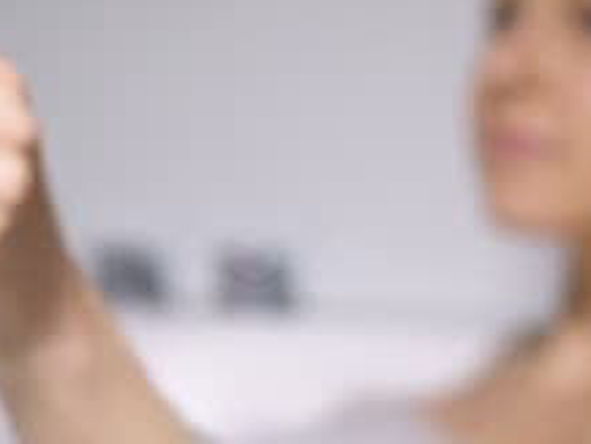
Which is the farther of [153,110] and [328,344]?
[328,344]

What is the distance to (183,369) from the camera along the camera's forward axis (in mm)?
876

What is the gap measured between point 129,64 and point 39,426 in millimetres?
190

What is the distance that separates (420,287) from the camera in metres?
1.47

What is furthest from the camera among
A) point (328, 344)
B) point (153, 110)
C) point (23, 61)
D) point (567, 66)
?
point (328, 344)

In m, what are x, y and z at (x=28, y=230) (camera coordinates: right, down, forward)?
(-0.09, 0.00, 0.55)

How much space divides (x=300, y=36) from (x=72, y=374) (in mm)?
652

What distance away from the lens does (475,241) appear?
4.84ft

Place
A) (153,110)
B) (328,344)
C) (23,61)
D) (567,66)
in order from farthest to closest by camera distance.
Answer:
1. (328,344)
2. (567,66)
3. (153,110)
4. (23,61)

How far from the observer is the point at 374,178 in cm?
140

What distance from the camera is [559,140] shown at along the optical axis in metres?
1.13

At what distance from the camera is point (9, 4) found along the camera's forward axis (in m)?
0.55

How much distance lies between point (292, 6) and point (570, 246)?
17.6 inches

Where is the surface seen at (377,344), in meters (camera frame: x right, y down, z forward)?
(0.07, 0.10, 1.33)

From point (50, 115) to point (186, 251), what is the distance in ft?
2.10

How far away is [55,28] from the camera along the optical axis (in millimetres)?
554

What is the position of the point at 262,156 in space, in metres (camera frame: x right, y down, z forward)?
(-0.03, -0.05, 1.22)

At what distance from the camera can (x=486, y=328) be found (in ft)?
4.56

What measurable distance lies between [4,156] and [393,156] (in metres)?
0.89

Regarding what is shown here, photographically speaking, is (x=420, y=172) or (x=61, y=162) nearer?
(x=61, y=162)

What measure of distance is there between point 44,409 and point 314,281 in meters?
0.83

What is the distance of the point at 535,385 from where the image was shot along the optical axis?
1.27 metres

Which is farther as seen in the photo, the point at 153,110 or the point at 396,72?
the point at 396,72
